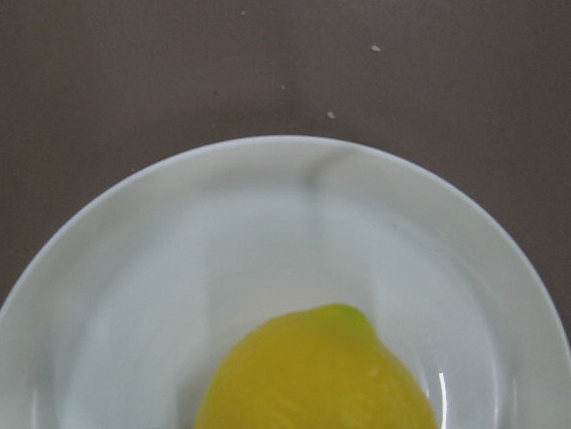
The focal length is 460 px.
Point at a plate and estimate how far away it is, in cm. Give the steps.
Pixel: (130, 271)
Edges: (17, 282), (542, 282)
Span in pixels = 542 - 17 = 525 px
True span: about 16.0 cm
Distance = focal length * true span / span in pixels = 460 * 16.0 / 525 = 14.0 cm
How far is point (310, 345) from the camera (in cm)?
11.2
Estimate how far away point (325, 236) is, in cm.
15.4
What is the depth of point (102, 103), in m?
0.152
